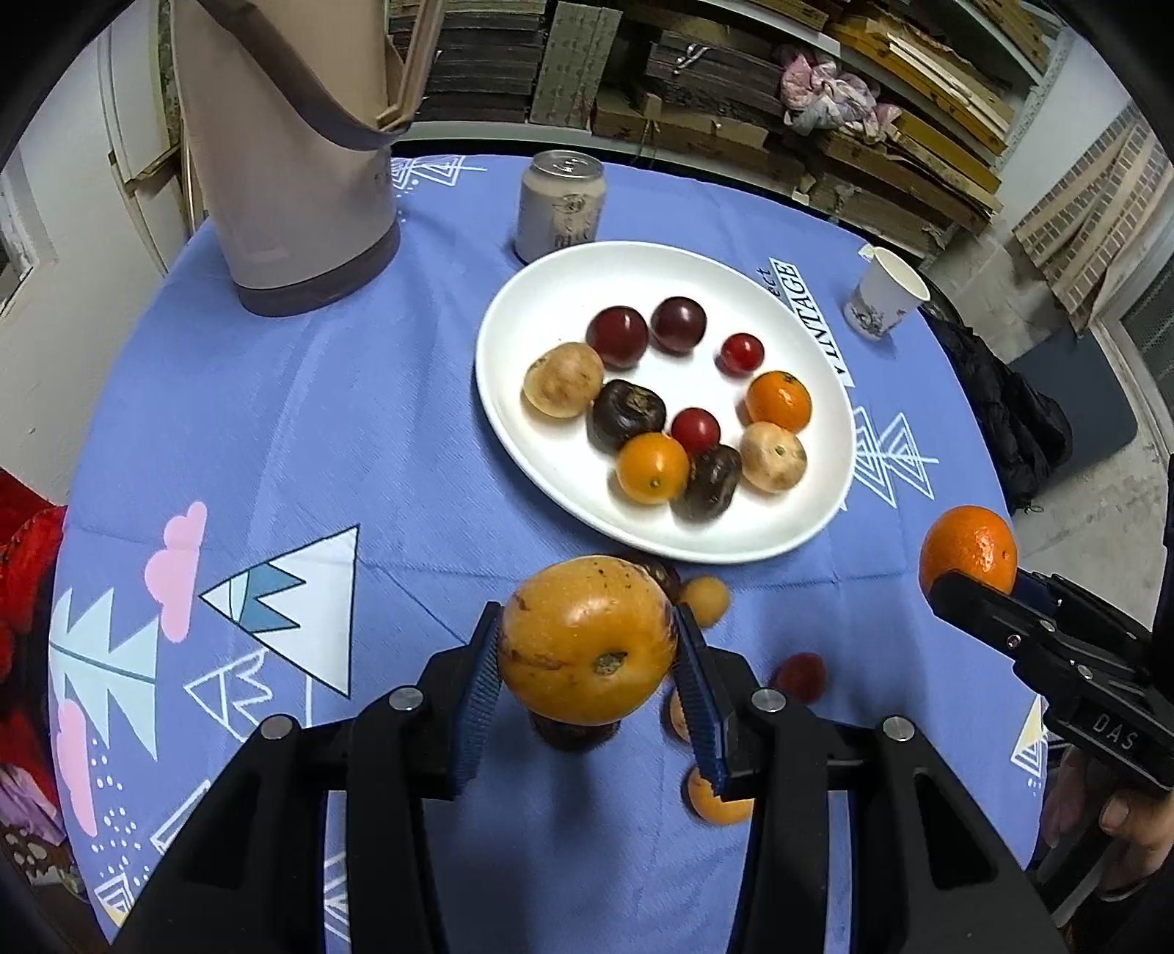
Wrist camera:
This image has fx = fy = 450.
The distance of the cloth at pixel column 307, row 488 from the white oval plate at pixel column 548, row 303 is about 198 mm.
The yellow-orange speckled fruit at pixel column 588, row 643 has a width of 41 mm.
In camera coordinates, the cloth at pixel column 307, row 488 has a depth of 224 mm.
